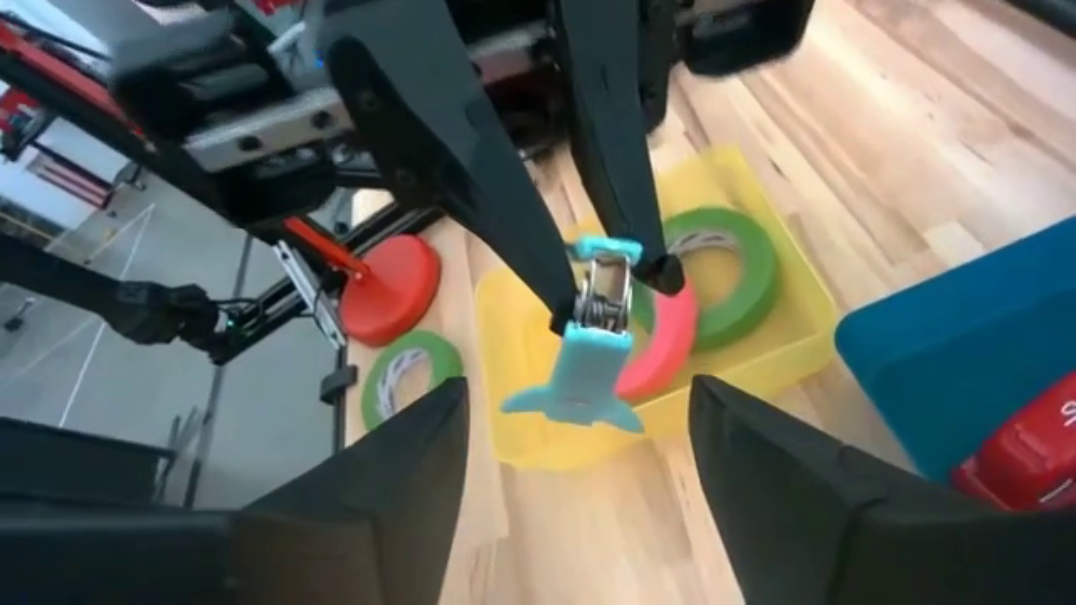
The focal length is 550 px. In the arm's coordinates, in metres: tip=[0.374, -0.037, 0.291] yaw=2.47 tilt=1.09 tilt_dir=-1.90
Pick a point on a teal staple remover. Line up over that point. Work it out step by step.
Teal staple remover: pixel (577, 400)
Spot straight below the gripper: (586, 399)
Gap right in the image: about -0.003 m
Gap up in the image: about 0.000 m
Image right, in the arm's axes = (cos(yaw), sin(yaw)) = (cos(2.47), sin(2.47)) = (-0.783, 0.622)
Image up, in the arm's axes = (-sin(yaw), cos(yaw)) = (-0.622, -0.783)
Move = gap right * image right + gap up * image up = -0.003 * (-0.783, 0.622) + 0.000 * (-0.622, -0.783) = (0.002, -0.002) m
New position = tip + move = (0.374, -0.037) + (0.002, -0.002) = (0.376, -0.039) m
Distance to move = sqrt(0.002^2 + (-0.002)^2) = 0.003 m
Lined up to begin with (within 0.02 m)? 0.003 < 0.02, so yes
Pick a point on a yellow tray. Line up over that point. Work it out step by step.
Yellow tray: pixel (785, 350)
Spot straight below the gripper: (586, 399)
Gap right in the image: about 0.021 m
Gap up in the image: about 0.124 m
Image right, in the arm's axes = (cos(yaw), sin(yaw)) = (cos(2.47), sin(2.47)) = (-0.783, 0.622)
Image up, in the arm's axes = (-sin(yaw), cos(yaw)) = (-0.622, -0.783)
Move = gap right * image right + gap up * image up = 0.021 * (-0.783, 0.622) + 0.124 * (-0.622, -0.783) = (-0.094, -0.084) m
New position = tip + move = (0.374, -0.037) + (-0.094, -0.084) = (0.280, -0.121) m
Distance to move = sqrt((-0.094)^2 + (-0.084)^2) = 0.126 m
Lined up to begin with (within 0.02 m)? 0.126 >= 0.02, so no
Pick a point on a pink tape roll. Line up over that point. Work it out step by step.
Pink tape roll: pixel (648, 372)
Spot straight below the gripper: (586, 399)
Gap right in the image: about -0.074 m, after correcting for the viewing angle (in raw pixels, the point is right of the landing spot)
Gap up in the image: about 0.146 m
Image right, in the arm's axes = (cos(yaw), sin(yaw)) = (cos(2.47), sin(2.47)) = (-0.783, 0.622)
Image up, in the arm's axes = (-sin(yaw), cos(yaw)) = (-0.622, -0.783)
Move = gap right * image right + gap up * image up = -0.074 * (-0.783, 0.622) + 0.146 * (-0.622, -0.783) = (-0.033, -0.160) m
New position = tip + move = (0.374, -0.037) + (-0.033, -0.160) = (0.341, -0.197) m
Distance to move = sqrt((-0.033)^2 + (-0.160)^2) = 0.163 m
Lined up to begin with (within 0.02 m)? 0.163 >= 0.02, so no
